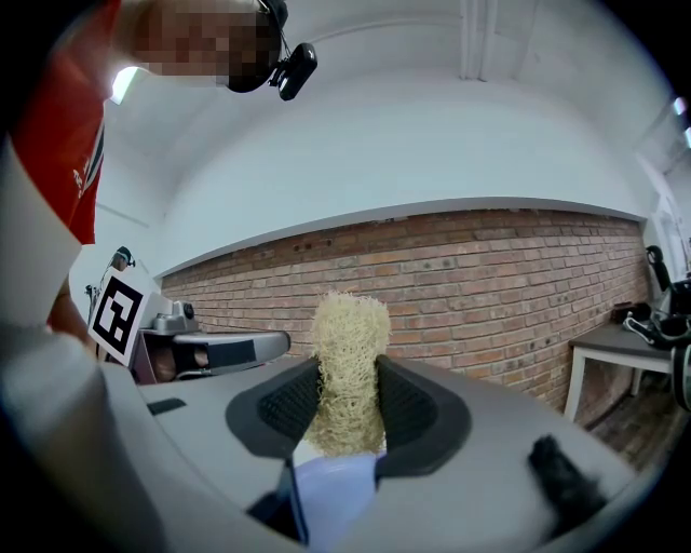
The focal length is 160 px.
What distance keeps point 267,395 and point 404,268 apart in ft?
2.313

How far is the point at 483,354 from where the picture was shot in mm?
529

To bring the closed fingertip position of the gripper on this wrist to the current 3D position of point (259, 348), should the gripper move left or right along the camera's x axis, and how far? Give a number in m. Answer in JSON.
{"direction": "left", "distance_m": 0.070}

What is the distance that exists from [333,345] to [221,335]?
0.324 feet

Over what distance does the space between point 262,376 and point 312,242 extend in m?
0.834

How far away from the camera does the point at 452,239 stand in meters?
0.655

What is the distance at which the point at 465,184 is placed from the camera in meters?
0.551

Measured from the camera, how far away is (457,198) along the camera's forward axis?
552 millimetres

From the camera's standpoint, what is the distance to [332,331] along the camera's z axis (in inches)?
3.85

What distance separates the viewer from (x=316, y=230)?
785mm

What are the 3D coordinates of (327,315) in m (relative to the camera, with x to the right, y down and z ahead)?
(-0.013, 0.025, 0.102)

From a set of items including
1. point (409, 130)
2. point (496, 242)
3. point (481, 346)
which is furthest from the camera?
point (409, 130)

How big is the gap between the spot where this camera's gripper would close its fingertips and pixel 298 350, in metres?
0.760

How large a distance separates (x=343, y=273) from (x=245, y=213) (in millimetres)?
717

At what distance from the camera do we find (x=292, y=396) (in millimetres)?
67

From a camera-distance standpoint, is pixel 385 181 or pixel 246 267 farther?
pixel 246 267

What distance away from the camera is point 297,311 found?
0.799m

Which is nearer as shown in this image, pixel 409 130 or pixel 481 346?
pixel 481 346

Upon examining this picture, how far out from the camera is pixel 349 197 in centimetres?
68.1

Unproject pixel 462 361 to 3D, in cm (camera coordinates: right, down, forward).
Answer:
(47.5, 35.0, 55.0)

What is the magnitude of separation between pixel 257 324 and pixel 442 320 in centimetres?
95.3

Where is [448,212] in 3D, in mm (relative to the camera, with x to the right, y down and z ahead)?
(483, -312, 680)

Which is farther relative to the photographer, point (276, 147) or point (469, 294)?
point (276, 147)

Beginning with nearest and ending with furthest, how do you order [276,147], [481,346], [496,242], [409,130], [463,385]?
[463,385], [481,346], [496,242], [409,130], [276,147]

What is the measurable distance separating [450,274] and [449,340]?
278 mm

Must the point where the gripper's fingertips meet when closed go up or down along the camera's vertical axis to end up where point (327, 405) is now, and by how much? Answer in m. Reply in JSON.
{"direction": "down", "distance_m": 0.032}

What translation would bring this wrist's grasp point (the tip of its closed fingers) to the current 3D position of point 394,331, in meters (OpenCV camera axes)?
(0.204, 0.175, 0.548)
